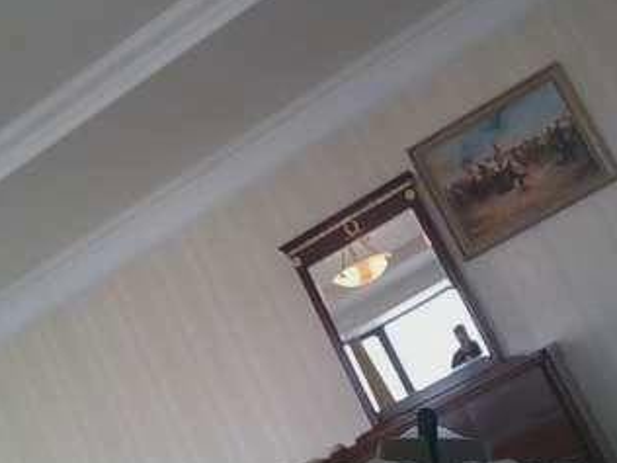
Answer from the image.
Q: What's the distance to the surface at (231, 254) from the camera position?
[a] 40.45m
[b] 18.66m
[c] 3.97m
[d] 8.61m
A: [c] 3.97m
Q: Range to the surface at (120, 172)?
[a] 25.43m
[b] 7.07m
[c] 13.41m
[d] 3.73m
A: [d] 3.73m
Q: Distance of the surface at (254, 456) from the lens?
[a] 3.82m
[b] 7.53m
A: [a] 3.82m
